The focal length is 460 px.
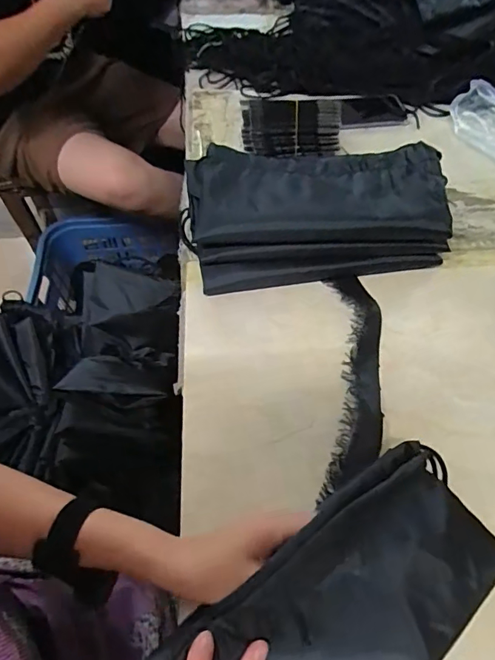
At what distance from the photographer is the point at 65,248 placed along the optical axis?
1306 mm

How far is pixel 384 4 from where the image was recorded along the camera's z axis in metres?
0.762

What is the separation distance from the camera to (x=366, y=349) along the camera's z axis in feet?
1.575

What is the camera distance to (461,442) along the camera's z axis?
0.430 metres

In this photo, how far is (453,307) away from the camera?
527 mm

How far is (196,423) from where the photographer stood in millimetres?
440

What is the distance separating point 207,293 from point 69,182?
1.756 ft

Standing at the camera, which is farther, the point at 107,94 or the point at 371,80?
the point at 107,94

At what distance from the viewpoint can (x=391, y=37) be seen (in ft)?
2.558

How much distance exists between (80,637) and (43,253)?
3.328ft

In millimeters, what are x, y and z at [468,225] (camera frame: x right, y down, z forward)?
(284, -135, 597)

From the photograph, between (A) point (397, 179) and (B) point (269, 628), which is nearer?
(B) point (269, 628)

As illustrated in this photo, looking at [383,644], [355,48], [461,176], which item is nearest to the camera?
[383,644]

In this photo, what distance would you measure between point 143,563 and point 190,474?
96mm

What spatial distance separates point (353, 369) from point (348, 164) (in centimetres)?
24.3

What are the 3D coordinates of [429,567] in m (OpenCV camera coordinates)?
(0.121, 0.158, 0.308)

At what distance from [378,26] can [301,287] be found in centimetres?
53.6

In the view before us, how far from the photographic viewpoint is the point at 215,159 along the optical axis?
1.710ft

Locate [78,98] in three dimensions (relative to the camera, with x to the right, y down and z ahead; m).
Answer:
(-0.379, -0.520, 1.040)

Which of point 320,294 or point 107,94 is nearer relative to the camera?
point 320,294

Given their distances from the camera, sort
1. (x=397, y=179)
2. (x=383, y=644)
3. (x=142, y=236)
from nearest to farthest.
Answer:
(x=383, y=644) < (x=397, y=179) < (x=142, y=236)

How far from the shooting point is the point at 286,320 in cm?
50.5

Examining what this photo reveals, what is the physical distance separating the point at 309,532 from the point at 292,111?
0.465 meters
